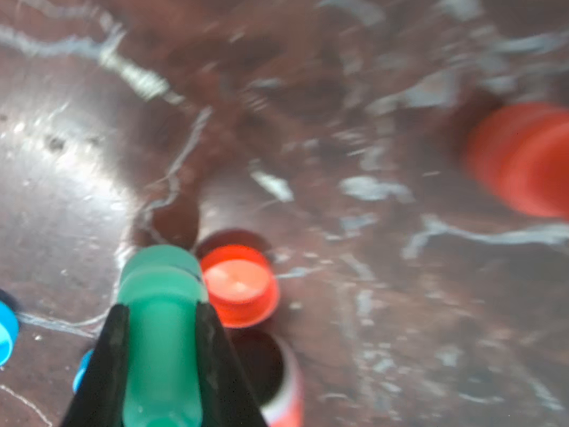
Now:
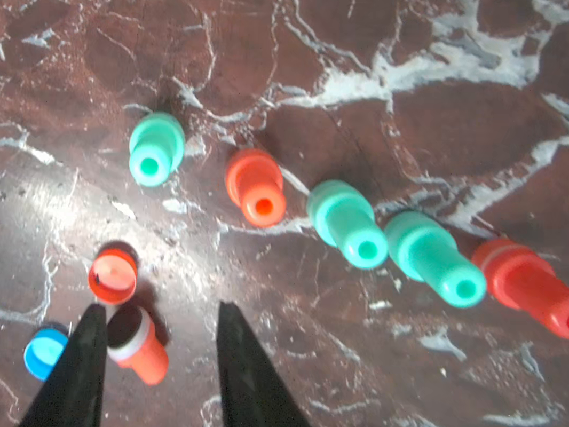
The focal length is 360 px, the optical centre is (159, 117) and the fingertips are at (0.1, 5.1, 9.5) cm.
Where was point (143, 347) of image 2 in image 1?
[292, 402]
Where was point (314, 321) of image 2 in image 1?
[516, 362]
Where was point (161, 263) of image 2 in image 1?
[315, 270]
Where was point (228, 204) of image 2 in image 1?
[461, 194]
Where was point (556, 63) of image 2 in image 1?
out of view
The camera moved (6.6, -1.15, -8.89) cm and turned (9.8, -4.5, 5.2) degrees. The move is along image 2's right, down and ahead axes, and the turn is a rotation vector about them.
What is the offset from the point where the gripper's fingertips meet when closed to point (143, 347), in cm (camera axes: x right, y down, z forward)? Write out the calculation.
Match in image 1: (292, 402)
Lens distortion: small
Without the rotation = (292, 402) rotated by (-9.8, 4.5, -5.2) degrees = (387, 516)
Shift in x = 387 - 143 = 244 px
Pixels from centre = 387 - 159 = 228 px
Depth = (focal length * move right - pixels from centre * move ahead) / shift = (360 * 6.6 - 228 * (-8.89)) / 244 = (2376 - (-2026.92)) / 244 = 4402.92 / 244 = 18.0 cm
Right of the camera ≈ -0.8 cm
Down from the camera ≈ 10.7 cm
From the fingertips = (right, down, depth) - fingertips = (-0.8, 10.7, 18.0) - (0.1, 5.1, 9.5) = (-0.9, 5.6, 8.5) cm
Between the fingers? no
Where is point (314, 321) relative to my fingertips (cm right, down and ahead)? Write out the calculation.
Match in image 1: (516, 362)
Lens distortion: small
Without the rotation = (516, 362) rotated by (-9.8, 4.5, -5.2) degrees = (670, 451)
Shift in x = 670 - 314 = 356 px
Pixels from centre = 670 - 159 = 511 px
Depth = (focal length * move right - pixels from centre * move ahead) / shift = (360 * 6.6 - 511 * (-8.89)) / 356 = (2376 - (-4542.79)) / 356 = 6918.79 / 356 = 19.4 cm
Right of the camera ≈ 8.4 cm
Down from the camera ≈ 10.3 cm
From the fingertips = (right, down, depth) - fingertips = (8.4, 10.3, 19.4) - (0.1, 5.1, 9.5) = (8.3, 5.2, 9.9) cm
Between the fingers? no
